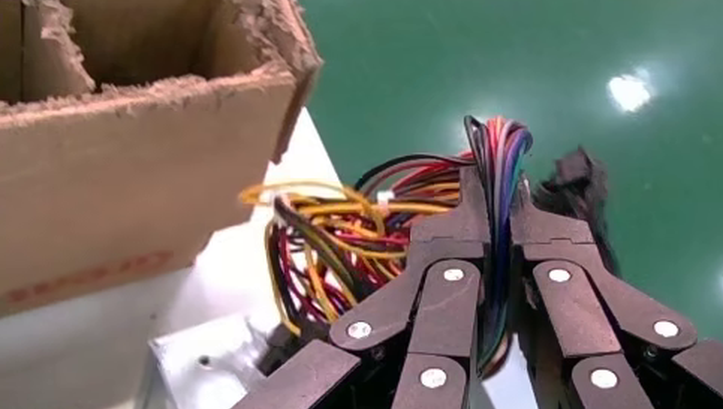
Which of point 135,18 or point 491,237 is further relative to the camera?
point 135,18

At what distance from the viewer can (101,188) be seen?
321 mm

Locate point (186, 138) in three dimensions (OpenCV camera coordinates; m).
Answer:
(-0.079, -0.031, 0.314)

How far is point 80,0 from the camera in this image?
13.27 inches

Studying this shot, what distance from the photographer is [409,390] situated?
0.088 meters

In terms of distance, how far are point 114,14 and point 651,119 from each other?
1818 millimetres

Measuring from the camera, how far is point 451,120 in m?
1.635

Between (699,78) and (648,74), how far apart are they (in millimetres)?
230

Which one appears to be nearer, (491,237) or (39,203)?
(491,237)

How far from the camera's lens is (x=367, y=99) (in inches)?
61.94

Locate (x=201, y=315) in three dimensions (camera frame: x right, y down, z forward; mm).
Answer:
(-124, 87, 539)

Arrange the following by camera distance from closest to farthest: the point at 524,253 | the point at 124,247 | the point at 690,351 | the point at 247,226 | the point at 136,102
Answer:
the point at 690,351, the point at 524,253, the point at 136,102, the point at 124,247, the point at 247,226

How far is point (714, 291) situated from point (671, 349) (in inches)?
71.29

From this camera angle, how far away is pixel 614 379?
86 mm

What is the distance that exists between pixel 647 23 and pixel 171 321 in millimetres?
2012

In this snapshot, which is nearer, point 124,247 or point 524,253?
point 524,253

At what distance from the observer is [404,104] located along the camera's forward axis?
63.17 inches

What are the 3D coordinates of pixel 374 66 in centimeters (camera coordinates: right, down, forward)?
(3.7, -34.1, 162.0)

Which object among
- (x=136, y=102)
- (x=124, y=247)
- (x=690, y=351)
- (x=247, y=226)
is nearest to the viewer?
(x=690, y=351)

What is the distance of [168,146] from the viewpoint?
313 mm

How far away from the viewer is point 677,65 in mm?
2021

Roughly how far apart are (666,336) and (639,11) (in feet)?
7.469

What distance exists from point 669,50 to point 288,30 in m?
2.059
